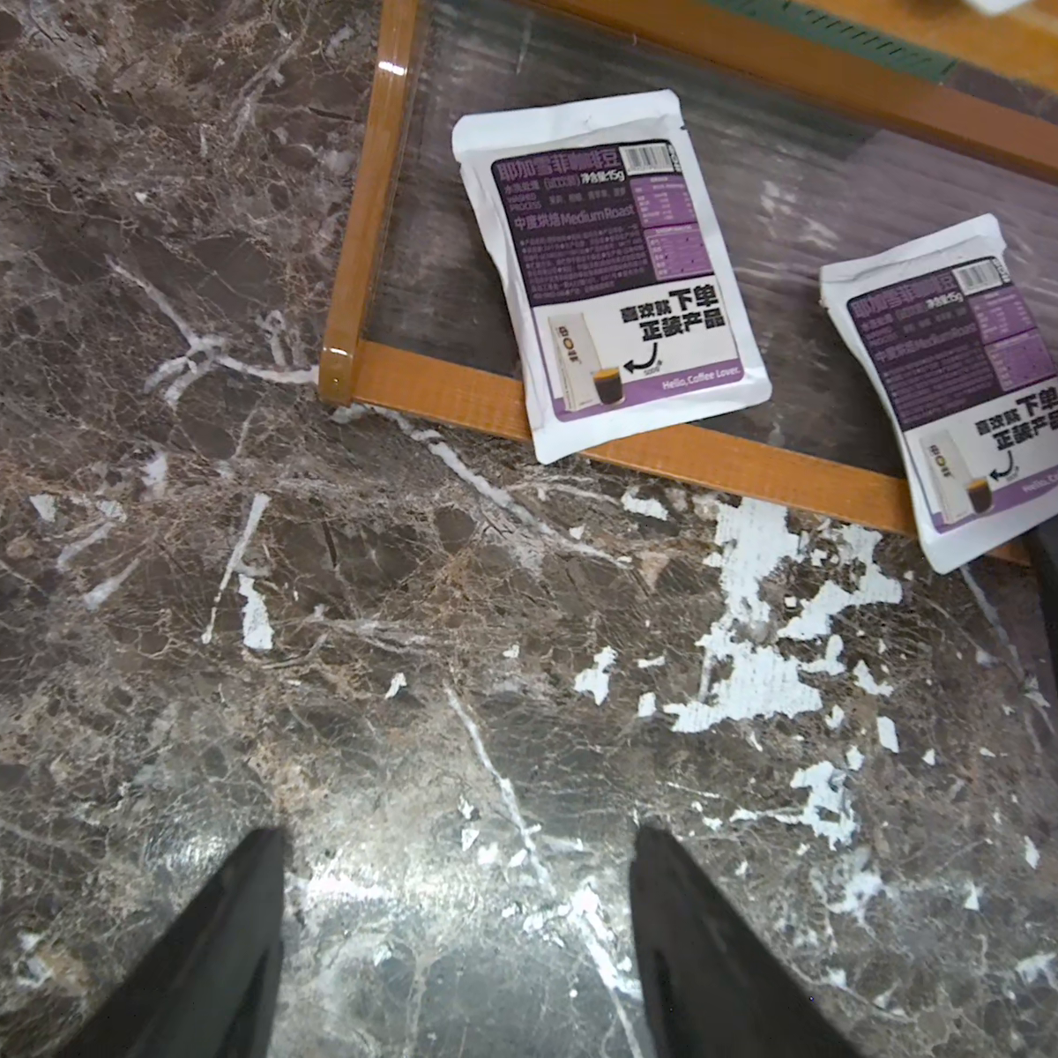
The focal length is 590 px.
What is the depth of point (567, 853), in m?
0.229
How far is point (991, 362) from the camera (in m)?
0.253
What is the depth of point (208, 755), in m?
0.216
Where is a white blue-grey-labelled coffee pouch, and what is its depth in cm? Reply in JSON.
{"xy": [587, 192], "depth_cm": 22.3}
